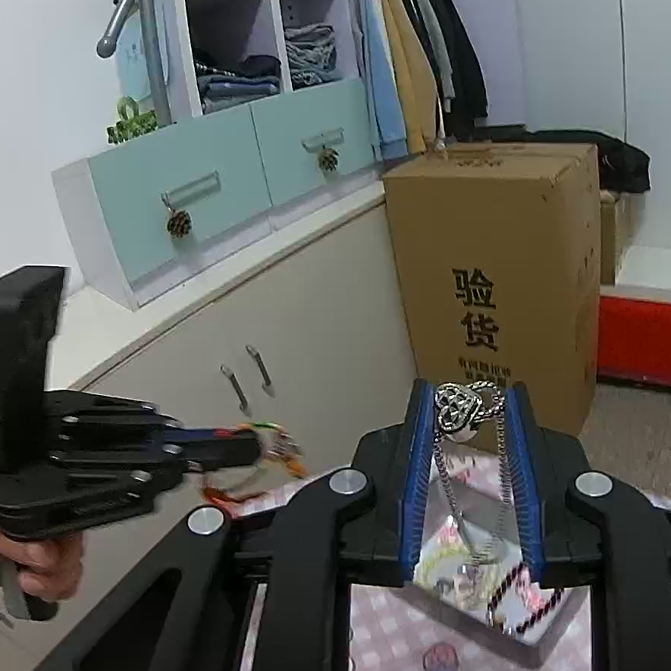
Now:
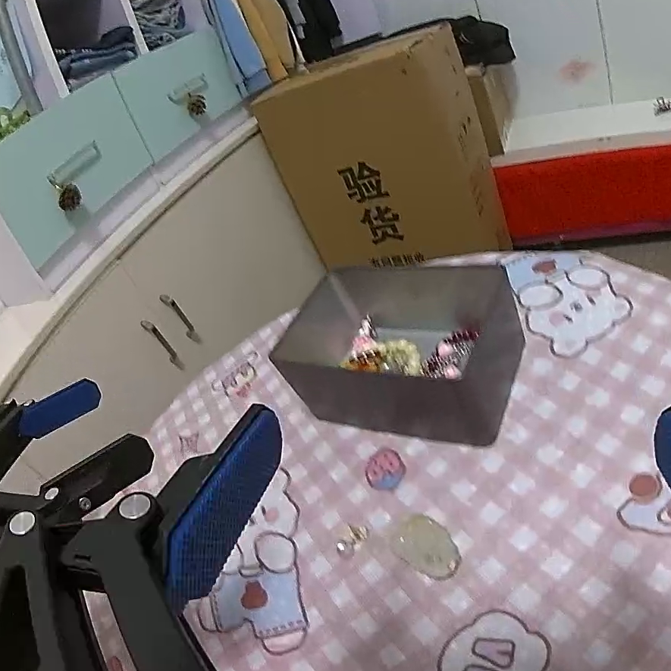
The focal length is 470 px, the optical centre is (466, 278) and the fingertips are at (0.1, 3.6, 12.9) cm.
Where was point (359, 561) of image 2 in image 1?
out of view
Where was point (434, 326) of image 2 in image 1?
[517, 541]
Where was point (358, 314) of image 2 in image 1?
[448, 498]
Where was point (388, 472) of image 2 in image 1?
[443, 664]
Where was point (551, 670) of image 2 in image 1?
out of view
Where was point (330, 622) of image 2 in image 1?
out of view
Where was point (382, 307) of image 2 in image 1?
[473, 503]
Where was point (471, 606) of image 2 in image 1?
out of view
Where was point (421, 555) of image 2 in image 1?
out of view
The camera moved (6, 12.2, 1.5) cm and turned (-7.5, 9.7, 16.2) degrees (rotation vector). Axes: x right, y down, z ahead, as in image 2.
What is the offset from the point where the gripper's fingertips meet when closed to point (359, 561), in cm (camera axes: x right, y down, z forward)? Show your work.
Match in image 1: out of view, so can't triangulate
Depth ≈ 22.7 cm
Right of the camera ≈ -6.1 cm
Down from the camera ≈ 16.1 cm
From the fingertips = (right, down, depth) - fingertips = (-6.1, 16.1, 22.7) - (0.1, 3.6, 12.9) = (-6.2, 12.5, 9.8) cm
Between the fingers? no
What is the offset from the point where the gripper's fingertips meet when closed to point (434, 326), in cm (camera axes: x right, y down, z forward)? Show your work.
Match in image 1: (517, 541)
Lens distortion: too large to triangulate
Depth ≈ 35.2 cm
Right of the camera = (x - centre x) * depth / focal length = (434 - 466) * 35.2 / 470 = -2.4 cm
Down from the camera = (y - centre y) * depth / focal length = (326 - 278) * 35.2 / 470 = 3.6 cm
From the fingertips = (right, down, depth) - fingertips = (-2.4, 3.6, 35.2) - (0.1, 3.6, 12.9) = (-2.5, 0.0, 22.3) cm
Between the fingers? no
